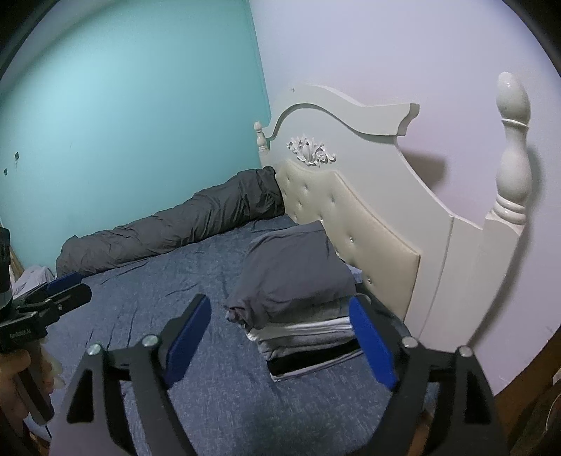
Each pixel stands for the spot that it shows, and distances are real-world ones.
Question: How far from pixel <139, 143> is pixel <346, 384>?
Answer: 1591 millimeters

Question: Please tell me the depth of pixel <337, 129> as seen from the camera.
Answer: 479 millimeters

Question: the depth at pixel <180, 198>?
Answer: 1312 millimeters

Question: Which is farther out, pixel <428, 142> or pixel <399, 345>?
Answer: Pixel <428, 142>

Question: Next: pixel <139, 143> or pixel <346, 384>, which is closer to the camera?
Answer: Pixel <346, 384>

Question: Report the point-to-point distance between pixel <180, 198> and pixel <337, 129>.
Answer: 1172 millimeters

